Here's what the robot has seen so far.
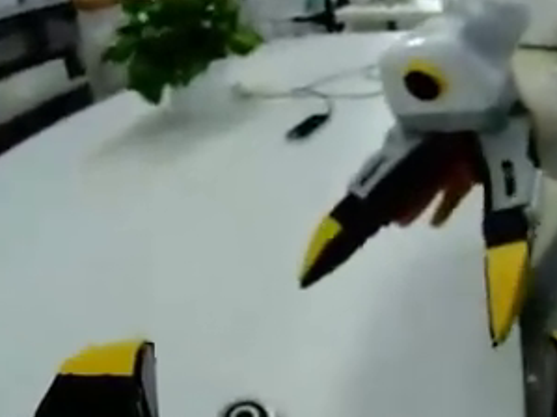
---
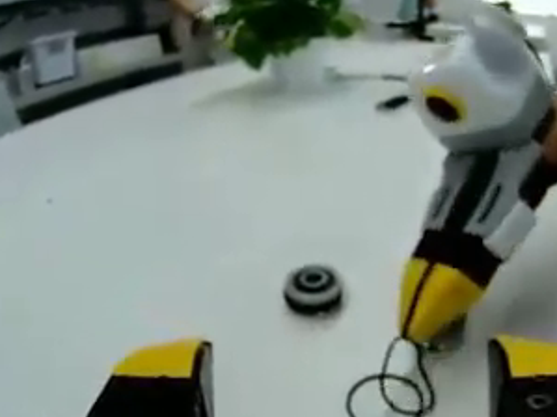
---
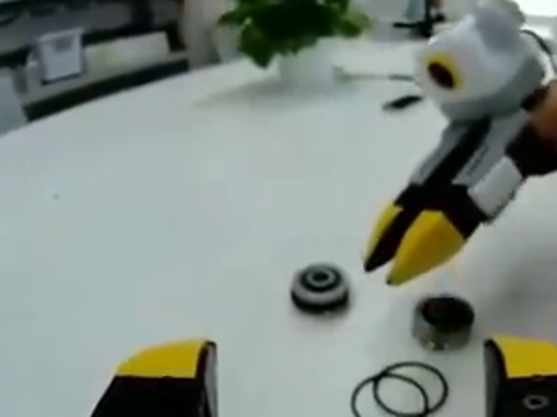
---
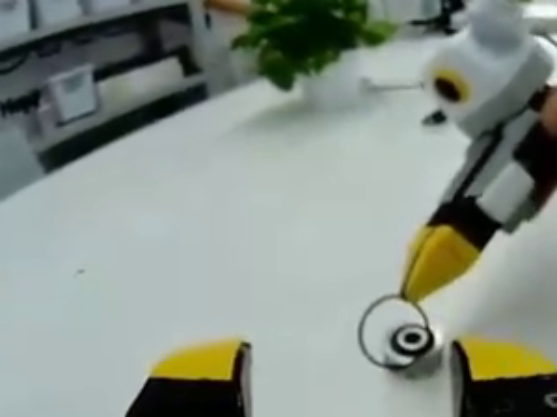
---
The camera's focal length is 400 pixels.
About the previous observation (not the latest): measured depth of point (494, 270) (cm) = 29.1
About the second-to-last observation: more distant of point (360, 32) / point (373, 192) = point (360, 32)
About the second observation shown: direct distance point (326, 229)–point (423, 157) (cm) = 21.4
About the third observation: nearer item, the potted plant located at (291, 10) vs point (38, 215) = point (38, 215)
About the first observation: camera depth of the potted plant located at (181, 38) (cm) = 71.9
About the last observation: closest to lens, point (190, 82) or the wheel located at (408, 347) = wheel located at (408, 347)
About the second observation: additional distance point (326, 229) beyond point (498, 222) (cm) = 19.5
